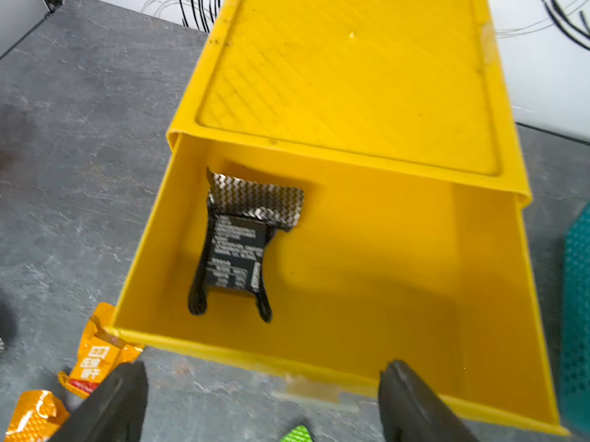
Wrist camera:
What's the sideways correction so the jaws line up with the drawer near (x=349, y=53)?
54mm right
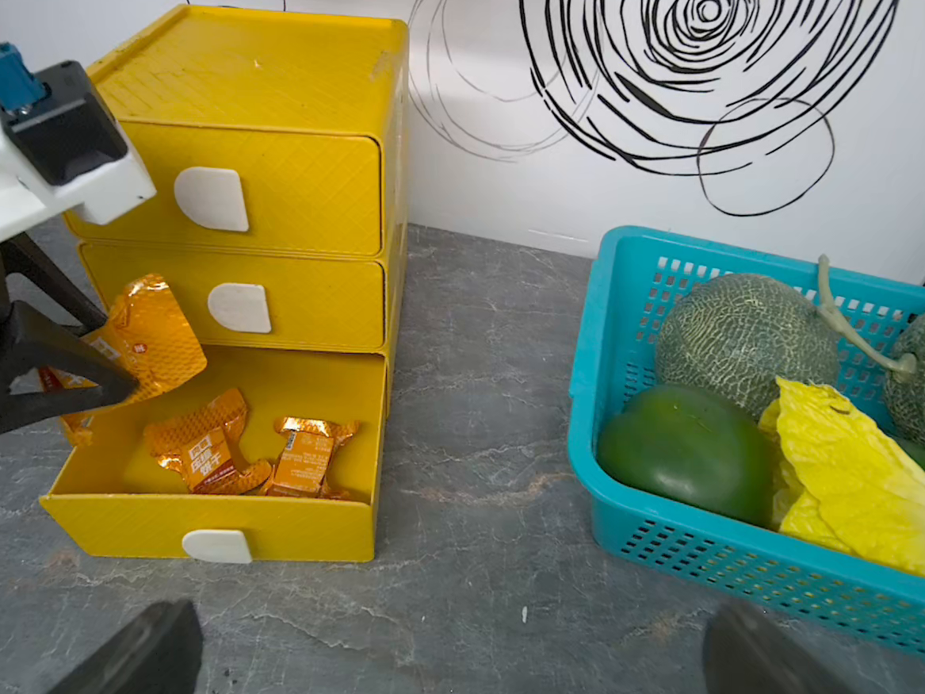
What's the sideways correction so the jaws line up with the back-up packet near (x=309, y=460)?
101mm left
